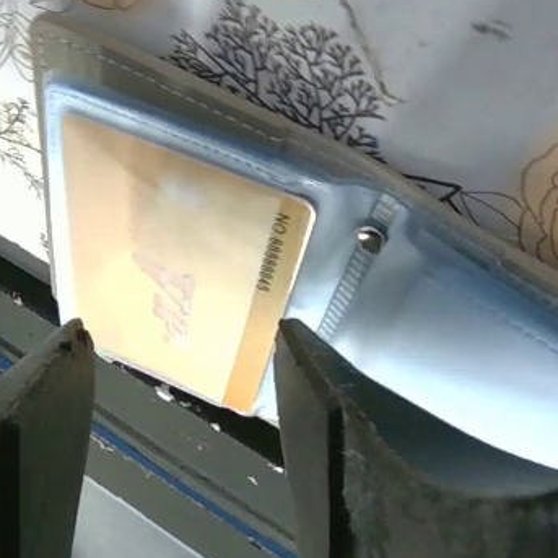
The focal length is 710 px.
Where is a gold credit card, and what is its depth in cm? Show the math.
Pixel: (187, 235)
Opposite edges: (67, 229), (283, 309)
Size in the image = √((283 - 67)² + (309 - 229)²) = 230 px
Actual size ≈ 5.3 cm
Distance from the camera = focal length · actual size / size in the image = 710 · 5.3 / 230 = 16.4 cm
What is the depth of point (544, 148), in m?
0.107
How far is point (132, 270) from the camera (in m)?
0.166
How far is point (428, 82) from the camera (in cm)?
11.1
